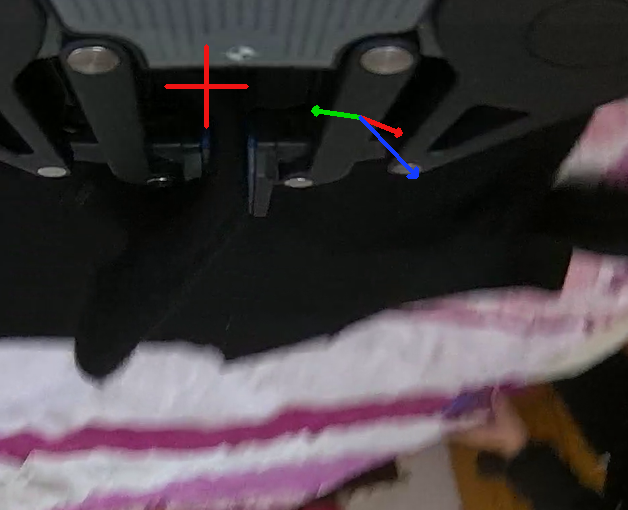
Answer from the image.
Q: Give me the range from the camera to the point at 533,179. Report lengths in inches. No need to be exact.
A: 10
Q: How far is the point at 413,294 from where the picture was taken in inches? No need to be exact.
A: 14
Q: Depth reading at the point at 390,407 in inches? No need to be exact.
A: 27
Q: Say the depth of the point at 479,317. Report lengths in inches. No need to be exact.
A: 18
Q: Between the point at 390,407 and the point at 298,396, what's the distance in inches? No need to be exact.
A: 9
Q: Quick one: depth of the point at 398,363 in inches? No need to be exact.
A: 20
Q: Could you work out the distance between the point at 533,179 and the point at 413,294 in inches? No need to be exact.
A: 5
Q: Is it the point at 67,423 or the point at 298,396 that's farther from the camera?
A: point at 298,396
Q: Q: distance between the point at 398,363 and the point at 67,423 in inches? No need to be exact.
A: 13
